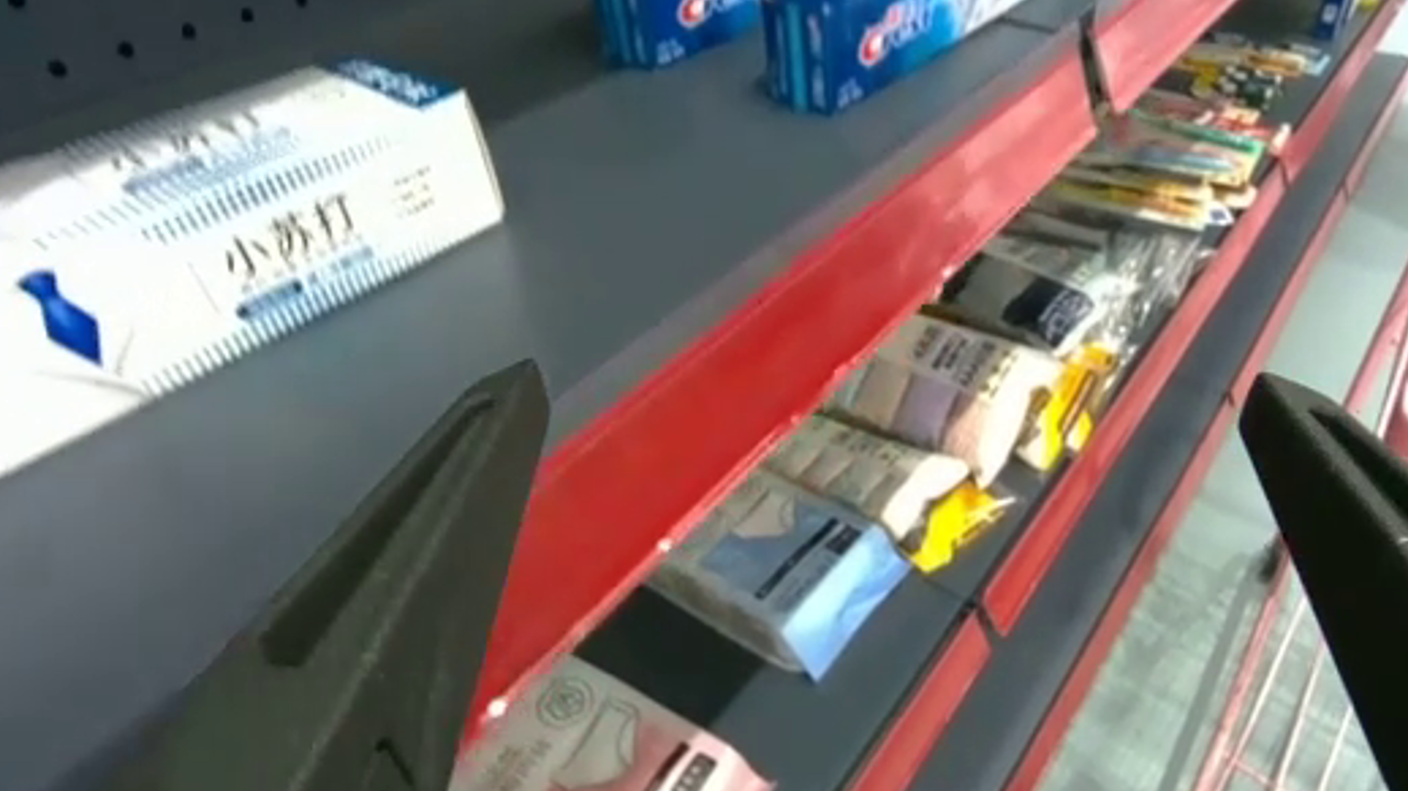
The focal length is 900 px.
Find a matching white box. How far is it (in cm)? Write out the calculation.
Location: (210, 221)
Endpoints: (133, 126), (246, 352)
Span in pixels = √((246 − 133)² + (352 − 126)²) = 253 px
Physical span ≈ 6.7 cm
Depth = focal length × physical span / span in pixels = 900 × 6.7 / 253 = 23.8 cm
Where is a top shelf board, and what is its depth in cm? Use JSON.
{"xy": [645, 259], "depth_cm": 26.0}
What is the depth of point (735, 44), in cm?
39.1
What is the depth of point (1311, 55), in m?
1.425
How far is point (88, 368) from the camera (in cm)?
21.2
